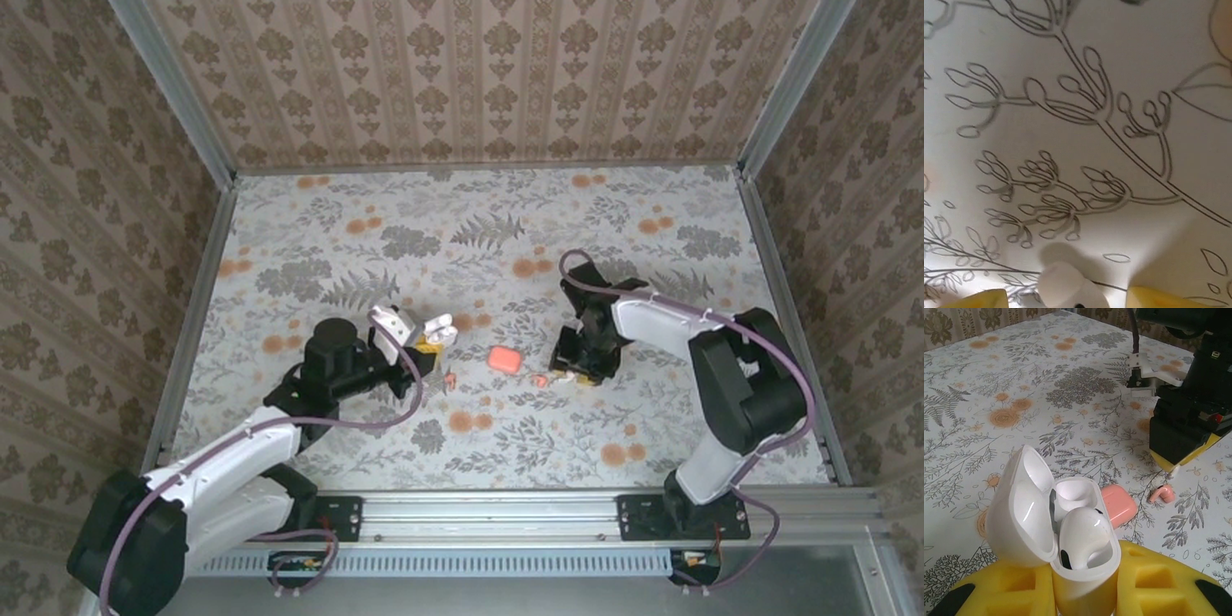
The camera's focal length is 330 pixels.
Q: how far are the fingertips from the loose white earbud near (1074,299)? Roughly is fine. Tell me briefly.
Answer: Approximately 0.01 m.
